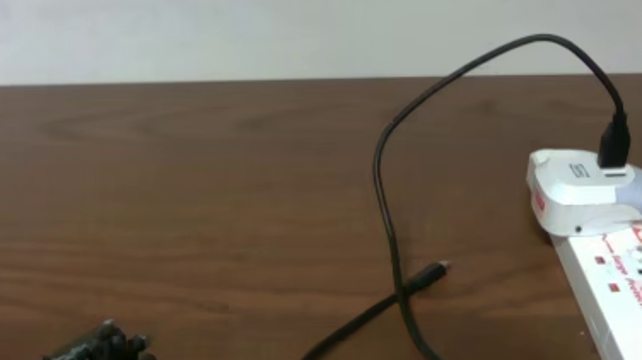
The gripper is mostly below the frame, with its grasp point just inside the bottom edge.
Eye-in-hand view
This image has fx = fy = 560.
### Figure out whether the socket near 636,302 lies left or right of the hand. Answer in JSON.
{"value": "right"}

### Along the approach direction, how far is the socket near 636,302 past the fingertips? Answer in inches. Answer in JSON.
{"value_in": 6}

